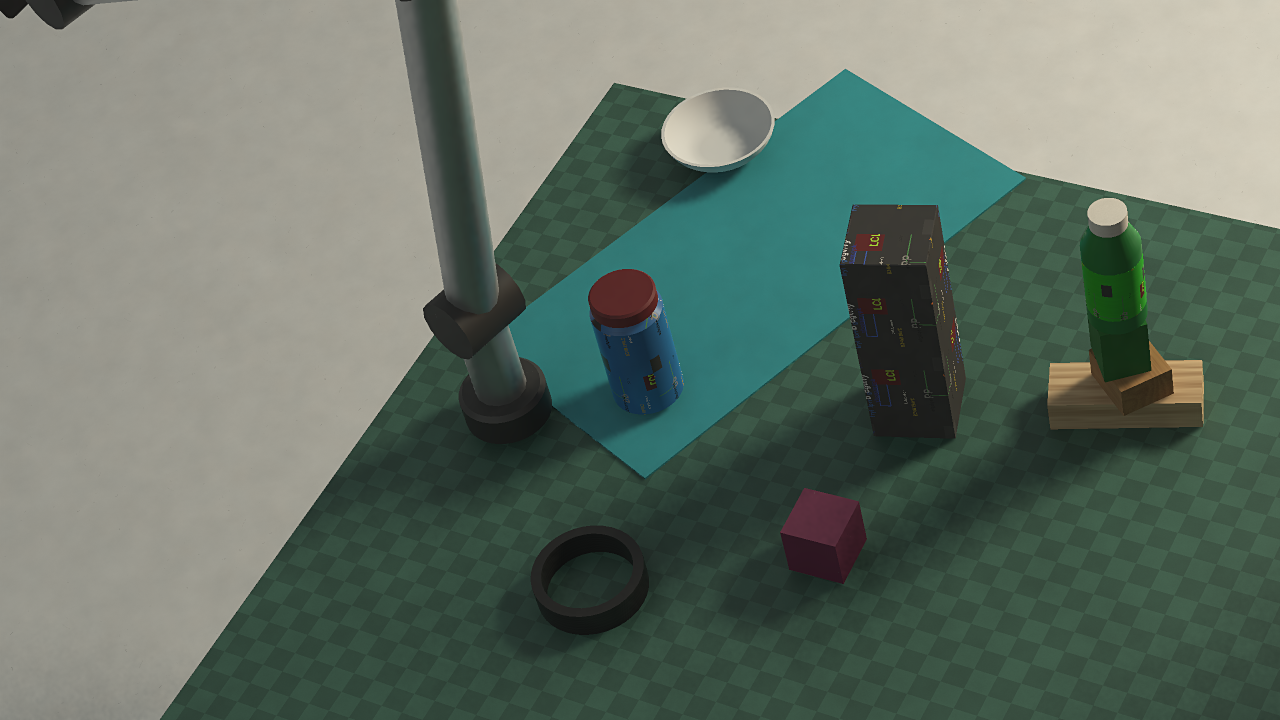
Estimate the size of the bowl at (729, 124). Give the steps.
Actual size ≈ 10.2 cm
Edges: (670, 154), (769, 104)
Size in pixels = sqrt((769 - 670)^2 + (154 - 104)^2) = 111 px
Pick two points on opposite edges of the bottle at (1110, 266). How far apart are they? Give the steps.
Actual size ≈ 4.7 cm
Edges: (1082, 269), (1143, 263)
Size in pixels = sqrt((1143 - 1082)^2 + (269 - 263)^2) = 61 px
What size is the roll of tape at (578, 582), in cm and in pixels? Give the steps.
Actual size ≈ 9.1 cm
Edges: (535, 596), (644, 563)
Size in pixels = sqrt((644 - 535)^2 + (596 - 563)^2) = 114 px
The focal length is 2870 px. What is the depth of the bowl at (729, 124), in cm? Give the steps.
Depth = focal length * actual size / size in pixels = 2870 * 10.2 / 111 = 263.7 cm
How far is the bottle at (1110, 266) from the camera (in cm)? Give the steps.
Depth = focal length * actual size / size in pixels = 2870 * 4.7 / 61 = 221.1 cm
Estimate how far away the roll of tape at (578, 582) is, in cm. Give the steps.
Depth = focal length * actual size / size in pixels = 2870 * 9.1 / 114 = 229.1 cm
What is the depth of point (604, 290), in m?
2.378
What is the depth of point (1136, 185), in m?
3.391
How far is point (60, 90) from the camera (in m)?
3.899
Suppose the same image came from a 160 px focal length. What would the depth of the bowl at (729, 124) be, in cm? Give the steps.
Depth = focal length * actual size / size in pixels = 160 * 10.2 / 111 = 14.7 cm
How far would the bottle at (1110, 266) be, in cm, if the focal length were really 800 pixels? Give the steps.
Depth = focal length * actual size / size in pixels = 800 * 4.7 / 61 = 61.6 cm
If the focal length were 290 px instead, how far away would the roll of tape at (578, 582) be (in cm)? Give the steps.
Depth = focal length * actual size / size in pixels = 290 * 9.1 / 114 = 23.1 cm
